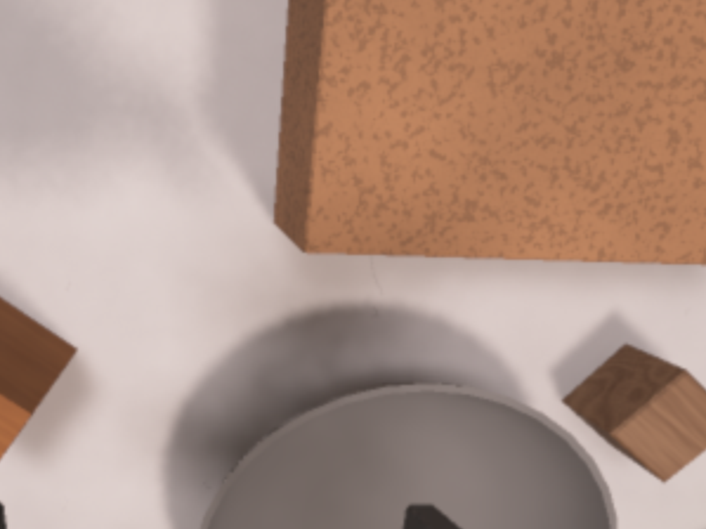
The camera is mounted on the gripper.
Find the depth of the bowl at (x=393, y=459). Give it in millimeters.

~262 millimeters

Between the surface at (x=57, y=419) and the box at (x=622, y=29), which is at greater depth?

the surface at (x=57, y=419)

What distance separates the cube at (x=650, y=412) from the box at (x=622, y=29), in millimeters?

~149 millimeters

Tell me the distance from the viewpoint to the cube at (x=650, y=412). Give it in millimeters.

~247 millimeters

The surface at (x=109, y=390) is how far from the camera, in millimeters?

~228 millimeters

